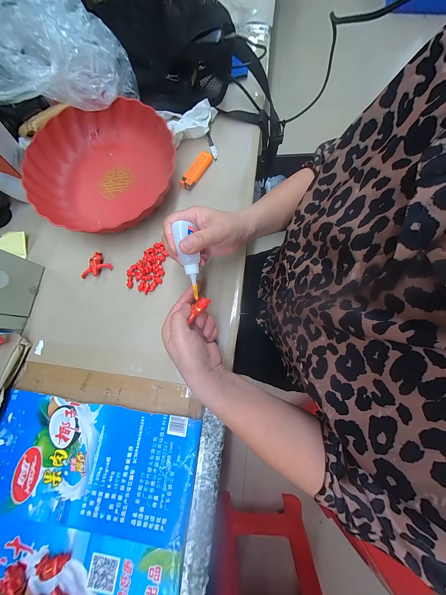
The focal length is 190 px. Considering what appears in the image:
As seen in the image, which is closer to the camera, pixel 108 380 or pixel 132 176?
pixel 108 380

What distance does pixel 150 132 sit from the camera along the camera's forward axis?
34.8cm

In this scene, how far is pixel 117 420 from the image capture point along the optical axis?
0.884 feet

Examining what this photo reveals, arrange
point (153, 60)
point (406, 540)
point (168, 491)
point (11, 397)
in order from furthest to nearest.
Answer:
point (153, 60)
point (11, 397)
point (168, 491)
point (406, 540)

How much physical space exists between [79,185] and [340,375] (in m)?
0.512

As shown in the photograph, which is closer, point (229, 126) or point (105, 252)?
point (105, 252)

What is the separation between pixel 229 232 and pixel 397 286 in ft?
0.552

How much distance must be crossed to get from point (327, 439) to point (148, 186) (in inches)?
18.26

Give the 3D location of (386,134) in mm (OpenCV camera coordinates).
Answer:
(150, -149, 178)

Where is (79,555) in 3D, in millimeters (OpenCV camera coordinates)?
(-176, 316, 237)

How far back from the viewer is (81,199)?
0.360 m

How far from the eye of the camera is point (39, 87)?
0.910ft

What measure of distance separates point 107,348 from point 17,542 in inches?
9.83

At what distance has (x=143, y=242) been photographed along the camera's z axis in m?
0.332

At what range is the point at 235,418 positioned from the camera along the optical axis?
0.738 ft

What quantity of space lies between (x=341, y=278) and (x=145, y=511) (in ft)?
1.190

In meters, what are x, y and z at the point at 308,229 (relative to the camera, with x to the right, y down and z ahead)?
(0.100, -0.080, 0.225)

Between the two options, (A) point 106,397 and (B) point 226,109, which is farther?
(B) point 226,109

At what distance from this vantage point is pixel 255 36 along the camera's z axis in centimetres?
46.2

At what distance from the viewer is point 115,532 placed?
24.1 cm

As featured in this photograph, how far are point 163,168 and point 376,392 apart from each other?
433mm

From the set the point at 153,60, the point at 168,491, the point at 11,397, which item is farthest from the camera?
the point at 153,60

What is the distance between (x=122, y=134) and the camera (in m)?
0.362
